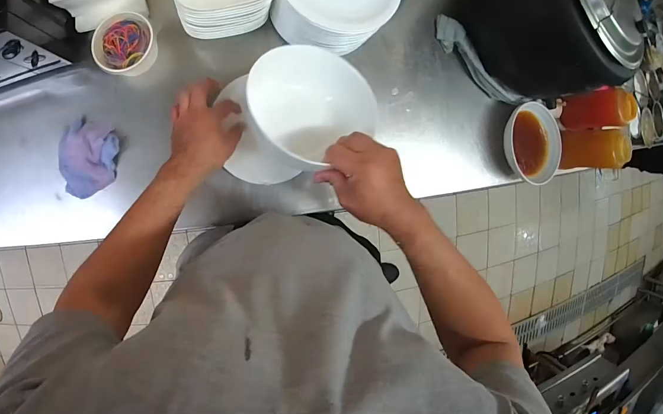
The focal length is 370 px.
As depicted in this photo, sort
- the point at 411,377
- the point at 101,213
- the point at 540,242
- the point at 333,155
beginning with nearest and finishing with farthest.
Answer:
the point at 411,377 < the point at 333,155 < the point at 101,213 < the point at 540,242

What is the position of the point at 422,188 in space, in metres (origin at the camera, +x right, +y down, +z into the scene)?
(0.179, -0.034, 0.701)

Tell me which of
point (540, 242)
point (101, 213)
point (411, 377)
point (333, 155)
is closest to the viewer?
point (411, 377)

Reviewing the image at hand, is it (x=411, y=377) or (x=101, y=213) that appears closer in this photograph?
(x=411, y=377)

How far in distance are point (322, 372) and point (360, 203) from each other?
250mm

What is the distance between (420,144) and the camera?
701 millimetres

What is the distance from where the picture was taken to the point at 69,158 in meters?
0.517

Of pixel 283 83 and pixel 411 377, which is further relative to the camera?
pixel 283 83

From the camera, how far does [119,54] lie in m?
0.486

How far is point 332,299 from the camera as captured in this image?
11.96 inches

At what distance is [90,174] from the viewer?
536mm

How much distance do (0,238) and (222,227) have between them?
1.630 ft

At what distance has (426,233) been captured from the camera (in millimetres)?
442

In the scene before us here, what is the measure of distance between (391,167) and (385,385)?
0.922 feet

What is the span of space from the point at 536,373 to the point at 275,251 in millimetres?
2730

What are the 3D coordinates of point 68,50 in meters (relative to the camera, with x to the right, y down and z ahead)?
(-0.460, -0.287, 0.487)

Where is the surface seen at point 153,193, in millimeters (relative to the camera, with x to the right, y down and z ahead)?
(-239, -18, 453)

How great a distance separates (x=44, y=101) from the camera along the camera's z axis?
20.66 inches

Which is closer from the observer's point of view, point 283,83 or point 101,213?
point 283,83

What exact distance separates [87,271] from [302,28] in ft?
1.577

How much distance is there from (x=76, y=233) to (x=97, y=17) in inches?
16.68

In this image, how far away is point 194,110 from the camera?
20.29 inches

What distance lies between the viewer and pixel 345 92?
507 mm
